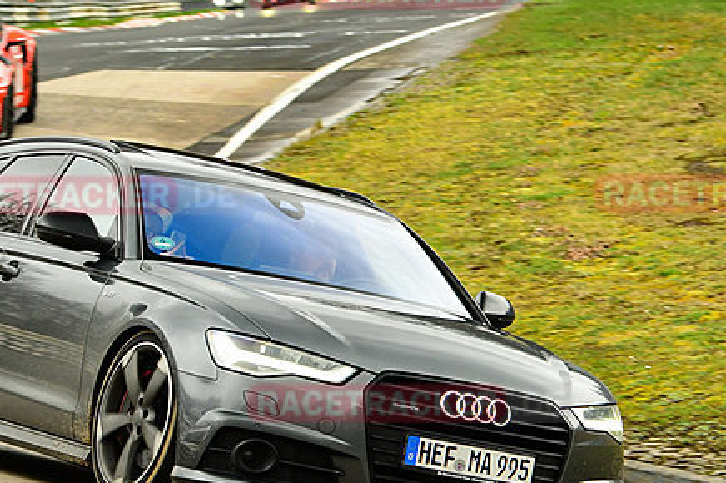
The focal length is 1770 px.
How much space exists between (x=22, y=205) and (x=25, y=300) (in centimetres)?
79

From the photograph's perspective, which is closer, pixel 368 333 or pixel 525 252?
pixel 368 333

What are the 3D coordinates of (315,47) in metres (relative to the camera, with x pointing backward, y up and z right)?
(-30.02, 3.30, -0.81)

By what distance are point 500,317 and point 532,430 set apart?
1.45 m

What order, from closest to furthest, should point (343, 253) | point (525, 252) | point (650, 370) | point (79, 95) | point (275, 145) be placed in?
point (343, 253) → point (650, 370) → point (525, 252) → point (275, 145) → point (79, 95)

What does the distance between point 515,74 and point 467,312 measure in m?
15.7

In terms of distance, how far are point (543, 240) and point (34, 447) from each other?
8506mm

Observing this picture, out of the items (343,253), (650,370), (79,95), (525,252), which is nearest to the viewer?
(343,253)

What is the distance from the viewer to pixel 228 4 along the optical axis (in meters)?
60.8

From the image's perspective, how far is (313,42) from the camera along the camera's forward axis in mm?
31197

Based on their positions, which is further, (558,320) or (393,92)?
(393,92)

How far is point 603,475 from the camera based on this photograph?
709 centimetres

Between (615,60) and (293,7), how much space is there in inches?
1227

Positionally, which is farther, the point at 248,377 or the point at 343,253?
the point at 343,253

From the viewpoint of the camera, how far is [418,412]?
21.6 feet

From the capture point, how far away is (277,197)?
26.6 feet

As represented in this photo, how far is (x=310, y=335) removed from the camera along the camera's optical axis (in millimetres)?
6650

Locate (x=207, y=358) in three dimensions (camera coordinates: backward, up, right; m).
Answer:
(-6.58, -0.44, -0.58)

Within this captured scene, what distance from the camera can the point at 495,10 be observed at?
35.5 m

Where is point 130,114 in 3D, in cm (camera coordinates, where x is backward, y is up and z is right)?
(-2194, 158, -287)

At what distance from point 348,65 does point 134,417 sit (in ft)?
64.4

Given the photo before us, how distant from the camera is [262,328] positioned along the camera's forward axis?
21.8 ft

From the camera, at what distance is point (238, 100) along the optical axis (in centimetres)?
2322
